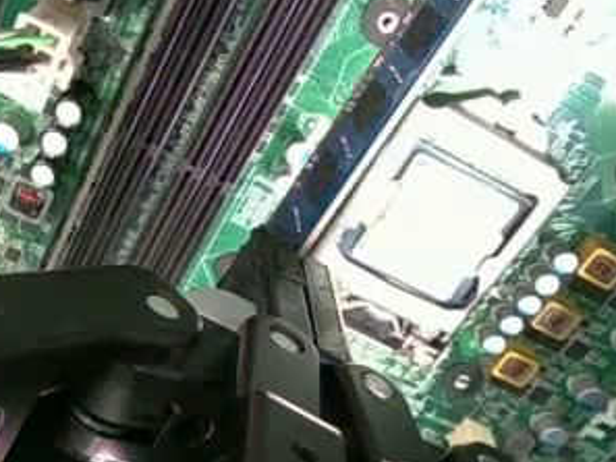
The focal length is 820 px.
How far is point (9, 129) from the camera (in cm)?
20.0
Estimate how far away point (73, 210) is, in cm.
20.6
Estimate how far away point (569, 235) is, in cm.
21.4
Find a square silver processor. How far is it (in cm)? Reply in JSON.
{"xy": [453, 197], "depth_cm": 20.5}
